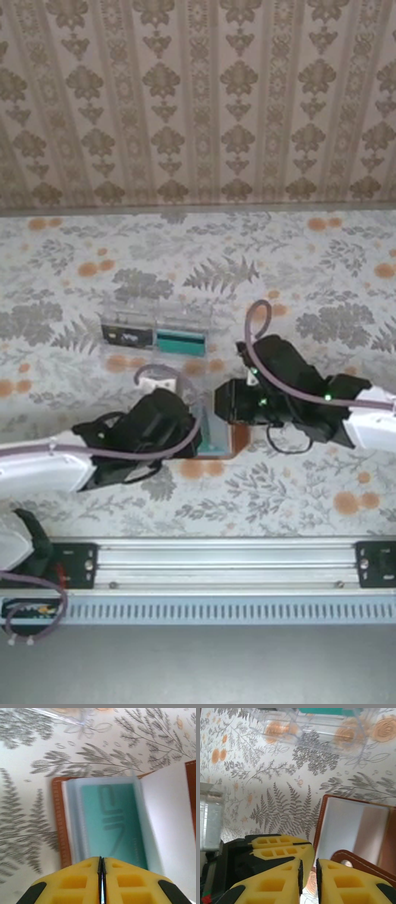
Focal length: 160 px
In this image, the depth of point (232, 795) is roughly 35.6 centimeters.
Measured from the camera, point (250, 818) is 31.1 centimeters away.
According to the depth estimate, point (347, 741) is 19.5 centimeters from the camera.
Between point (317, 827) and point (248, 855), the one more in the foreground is point (248, 855).
